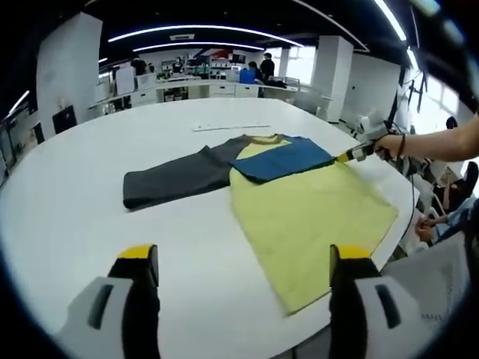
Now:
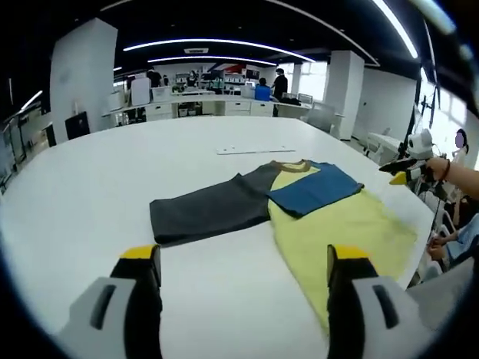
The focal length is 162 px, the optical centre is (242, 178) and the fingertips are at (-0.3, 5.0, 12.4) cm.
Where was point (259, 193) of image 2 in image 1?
[223, 162]
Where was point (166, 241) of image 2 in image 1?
[135, 205]
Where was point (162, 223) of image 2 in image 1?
[131, 190]
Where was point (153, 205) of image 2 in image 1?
[126, 176]
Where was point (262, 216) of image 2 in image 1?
[222, 181]
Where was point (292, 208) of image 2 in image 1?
[253, 174]
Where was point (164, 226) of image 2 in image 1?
[132, 192]
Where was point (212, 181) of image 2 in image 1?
[182, 154]
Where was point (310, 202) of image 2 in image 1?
[275, 170]
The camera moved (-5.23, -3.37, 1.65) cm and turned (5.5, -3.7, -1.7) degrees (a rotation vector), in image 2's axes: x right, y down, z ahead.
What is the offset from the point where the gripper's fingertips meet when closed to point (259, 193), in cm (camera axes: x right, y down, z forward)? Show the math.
In image 1: (223, 162)
Lens distortion: small
Without the rotation = (223, 162) rotated by (-5.5, 3.7, 1.7) degrees = (234, 177)
Disparity in x = 234 - 259 = -25 px
Pixels from centre = 234 - 242 = -8 px
Depth = (focal length · move right - pixels from centre · move ahead) / disparity = (162 · (-5.23) - (-8) · 1.65) / (-25) = (-847.26 - (-13.2)) / (-25) = -834.06 / (-25) = 33.4 cm
Right of the camera = (x - centre x) · depth / focal length = (259 - 242) · 33.4 / 162 = 3.5 cm
Down from the camera = (y - centre y) · depth / focal length = (193 - 178) · 33.4 / 162 = 3.1 cm
Offset = (right, down, depth) - fingertips = (3.5, 3.1, 33.4) - (-0.3, 5.0, 12.4) = (3.8, -1.9, 21.0) cm
Between the fingers? no
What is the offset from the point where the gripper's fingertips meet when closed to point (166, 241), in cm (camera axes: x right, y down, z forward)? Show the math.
In image 1: (135, 205)
Lens distortion: too large to triangulate
Depth ≈ 21.9 cm
Right of the camera ≈ -11.7 cm
Down from the camera ≈ 9.7 cm
Offset = (right, down, depth) - fingertips = (-11.7, 9.7, 21.9) - (-0.3, 5.0, 12.4) = (-11.4, 4.7, 9.5) cm
Between the fingers? no
